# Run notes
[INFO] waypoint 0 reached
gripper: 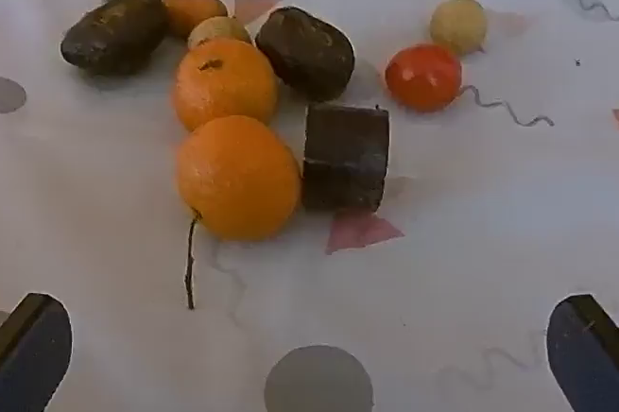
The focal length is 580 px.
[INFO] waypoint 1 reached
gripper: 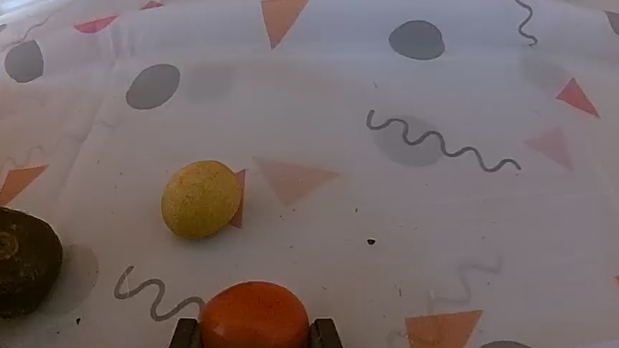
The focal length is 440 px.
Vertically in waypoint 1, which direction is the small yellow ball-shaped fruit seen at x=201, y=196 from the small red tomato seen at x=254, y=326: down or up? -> Up
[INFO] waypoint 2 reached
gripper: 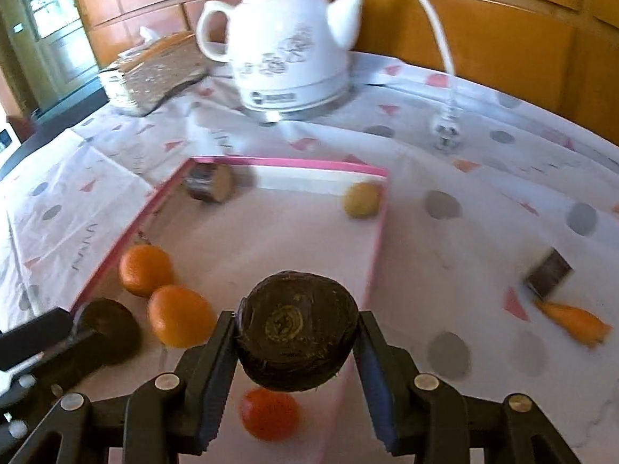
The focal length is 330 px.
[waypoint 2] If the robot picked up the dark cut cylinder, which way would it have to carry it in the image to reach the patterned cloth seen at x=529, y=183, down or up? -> Up
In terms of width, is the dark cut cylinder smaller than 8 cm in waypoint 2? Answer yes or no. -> Yes
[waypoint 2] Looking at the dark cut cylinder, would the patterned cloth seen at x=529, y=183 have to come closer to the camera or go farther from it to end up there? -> Closer
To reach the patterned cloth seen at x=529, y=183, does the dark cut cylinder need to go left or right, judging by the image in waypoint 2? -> Right
